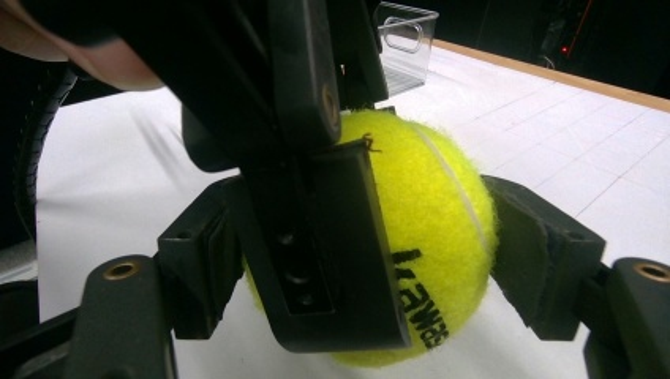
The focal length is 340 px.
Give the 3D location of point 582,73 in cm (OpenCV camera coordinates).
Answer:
(116.9, -54.7, 160.7)

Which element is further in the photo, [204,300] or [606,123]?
[606,123]

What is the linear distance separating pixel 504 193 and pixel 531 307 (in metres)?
0.027

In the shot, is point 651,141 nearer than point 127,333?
No

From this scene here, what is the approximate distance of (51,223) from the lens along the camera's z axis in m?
0.214

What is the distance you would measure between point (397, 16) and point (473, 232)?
0.378m

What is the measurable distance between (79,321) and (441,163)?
0.064m

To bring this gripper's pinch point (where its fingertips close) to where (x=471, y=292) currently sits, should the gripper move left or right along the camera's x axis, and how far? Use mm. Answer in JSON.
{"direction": "right", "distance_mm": 17}

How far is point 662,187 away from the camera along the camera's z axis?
0.783ft

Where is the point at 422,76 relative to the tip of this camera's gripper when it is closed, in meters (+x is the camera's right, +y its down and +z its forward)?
(0.090, -0.133, 0.271)

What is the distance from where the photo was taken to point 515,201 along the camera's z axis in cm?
8.0

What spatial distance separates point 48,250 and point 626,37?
1.879 m

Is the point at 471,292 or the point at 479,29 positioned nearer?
the point at 471,292

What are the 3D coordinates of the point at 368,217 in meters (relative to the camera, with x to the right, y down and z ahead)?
(0.005, 0.004, 0.054)

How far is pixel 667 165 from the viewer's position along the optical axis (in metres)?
0.261

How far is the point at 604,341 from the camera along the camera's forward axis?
60 millimetres

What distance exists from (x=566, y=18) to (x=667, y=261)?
1849 millimetres

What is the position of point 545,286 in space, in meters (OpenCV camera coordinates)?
(0.043, 0.020, 0.069)

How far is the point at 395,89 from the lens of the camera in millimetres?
370

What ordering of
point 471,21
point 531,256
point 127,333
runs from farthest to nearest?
1. point 471,21
2. point 531,256
3. point 127,333

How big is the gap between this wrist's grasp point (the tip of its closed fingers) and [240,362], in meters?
0.090

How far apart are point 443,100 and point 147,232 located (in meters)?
0.297

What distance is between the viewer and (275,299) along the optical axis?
62mm

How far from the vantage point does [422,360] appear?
0.477ft

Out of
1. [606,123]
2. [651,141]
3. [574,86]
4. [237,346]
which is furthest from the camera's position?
[574,86]

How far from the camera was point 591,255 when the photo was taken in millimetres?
65

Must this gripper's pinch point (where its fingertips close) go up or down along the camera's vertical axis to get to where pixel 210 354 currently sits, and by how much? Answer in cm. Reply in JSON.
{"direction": "down", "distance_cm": 6.5}
